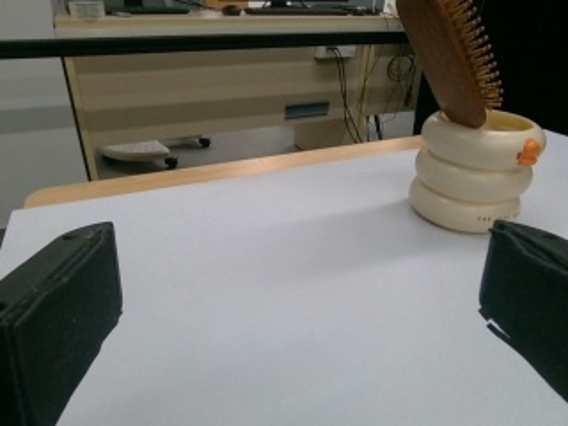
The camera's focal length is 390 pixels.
Does the camera see pixel (222, 206) from a shorter distance than pixel (384, 373)? Reply YES or NO.
Answer: NO
How far back from the lens is pixel (457, 359)? Roughly is fine. Tell me briefly.
Answer: 247 millimeters, roughly.
Which one is less deep in the scene, pixel (242, 158) or pixel (187, 20)? Answer in a sentence.
Answer: Pretty sure it's pixel (187, 20).
please estimate depth for pixel (394, 185)
Roughly is fine. Tell me briefly.
Answer: Somewhere near 469 millimeters.
Along the viewing direction, how far away is pixel (181, 380)? Roughly is fine. Tell me briefly.
Answer: About 220 millimeters.
What's the 3D distance pixel (187, 20) to pixel (181, 380)? Roughly is fine. Tell me briefly.
Answer: Roughly 1322 millimeters in a straight line.
